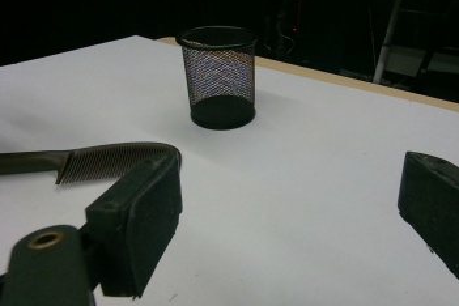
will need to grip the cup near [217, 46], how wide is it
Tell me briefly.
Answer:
Roughly 7.5 cm.
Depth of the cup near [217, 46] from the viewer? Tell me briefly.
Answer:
27.4 cm or so.
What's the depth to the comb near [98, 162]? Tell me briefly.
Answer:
It's 27.1 cm away.
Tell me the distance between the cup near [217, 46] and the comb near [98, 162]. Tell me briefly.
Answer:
16.0 cm or so.
